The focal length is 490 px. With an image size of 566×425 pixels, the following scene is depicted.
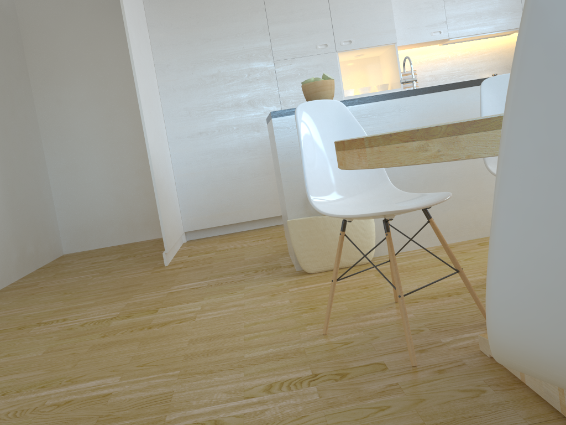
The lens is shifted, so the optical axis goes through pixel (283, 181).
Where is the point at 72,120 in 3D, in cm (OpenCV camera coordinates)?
(-218, -63, 507)

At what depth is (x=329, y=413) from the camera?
4.37 ft

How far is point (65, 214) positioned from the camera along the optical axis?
5.12 m

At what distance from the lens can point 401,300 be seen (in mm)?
1566

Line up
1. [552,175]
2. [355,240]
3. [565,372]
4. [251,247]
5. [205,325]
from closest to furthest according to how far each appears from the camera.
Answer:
[552,175], [565,372], [205,325], [355,240], [251,247]

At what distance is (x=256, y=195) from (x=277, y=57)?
4.33 feet

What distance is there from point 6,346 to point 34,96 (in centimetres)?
338

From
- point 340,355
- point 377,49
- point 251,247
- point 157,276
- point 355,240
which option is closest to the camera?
point 340,355

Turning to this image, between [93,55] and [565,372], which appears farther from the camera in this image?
[93,55]

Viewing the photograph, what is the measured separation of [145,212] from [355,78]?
8.73ft

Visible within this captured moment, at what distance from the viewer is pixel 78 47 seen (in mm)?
5037

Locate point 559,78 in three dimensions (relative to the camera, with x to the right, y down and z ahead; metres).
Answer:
(0.19, -0.07, 0.34)

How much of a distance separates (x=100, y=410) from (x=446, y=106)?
2373mm

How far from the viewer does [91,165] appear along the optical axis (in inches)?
201

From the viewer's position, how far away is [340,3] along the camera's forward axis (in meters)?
4.62

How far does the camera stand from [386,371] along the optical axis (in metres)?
1.51

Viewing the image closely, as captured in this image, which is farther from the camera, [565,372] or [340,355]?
[340,355]

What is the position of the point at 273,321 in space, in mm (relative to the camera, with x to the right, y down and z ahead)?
(-39, 603, 2116)

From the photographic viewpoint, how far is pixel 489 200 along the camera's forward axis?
9.73 feet

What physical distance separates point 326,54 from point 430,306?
3159 millimetres

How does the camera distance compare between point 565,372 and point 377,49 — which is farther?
point 377,49

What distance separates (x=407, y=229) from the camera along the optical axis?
116 inches

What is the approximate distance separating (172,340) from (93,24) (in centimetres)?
402
